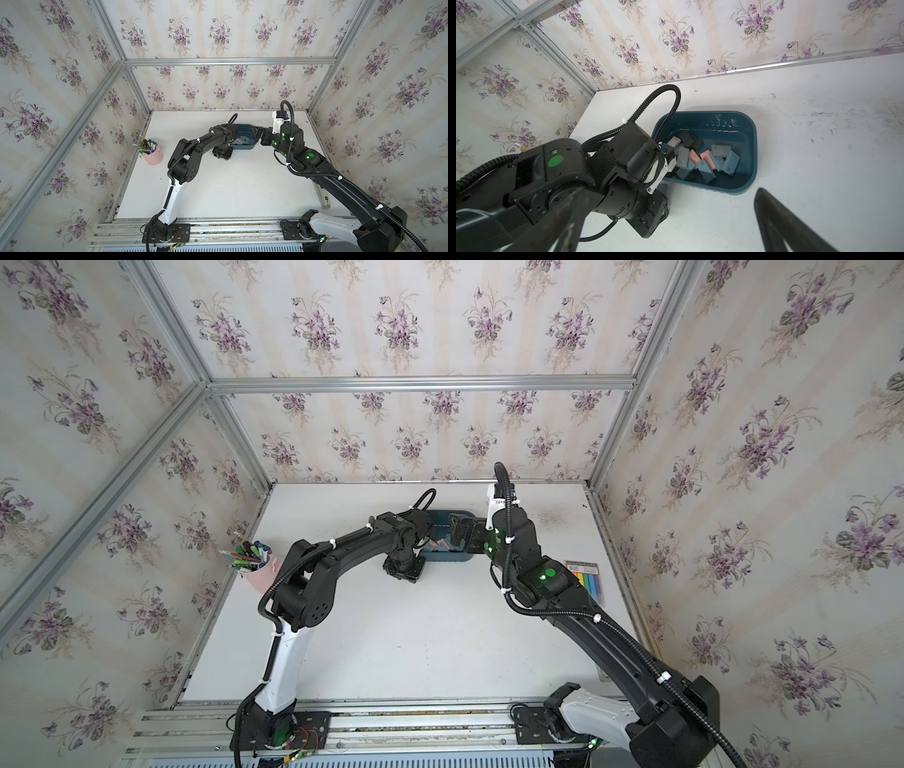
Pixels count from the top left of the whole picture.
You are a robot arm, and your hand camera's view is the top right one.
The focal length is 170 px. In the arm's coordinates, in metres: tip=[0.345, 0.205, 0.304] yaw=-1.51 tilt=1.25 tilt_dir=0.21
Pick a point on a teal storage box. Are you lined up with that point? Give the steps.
Teal storage box: at (747, 131)
Going straight down, the gripper lands at: (737, 247)
Offset right in the image ~ 0.074 m
Offset up in the image ~ 0.187 m
Image right, in the arm's axes = (cos(yaw), sin(yaw)) = (cos(-1.51), sin(-1.51)) = (0.061, -0.998)
Image up, in the arm's axes = (-sin(yaw), cos(yaw)) = (0.998, 0.061)
Move = offset right * image right + offset up * image up = 0.074 * (0.061, -0.998) + 0.187 * (0.998, 0.061) = (0.191, -0.062) m
Goal = tip + move = (0.345, 0.205) + (0.191, -0.062) = (0.536, 0.143) m
Distance to move = sqrt(0.191**2 + (-0.062)**2) = 0.201 m
Lined up (within 0.02 m)? 0.201 >= 0.02, so no
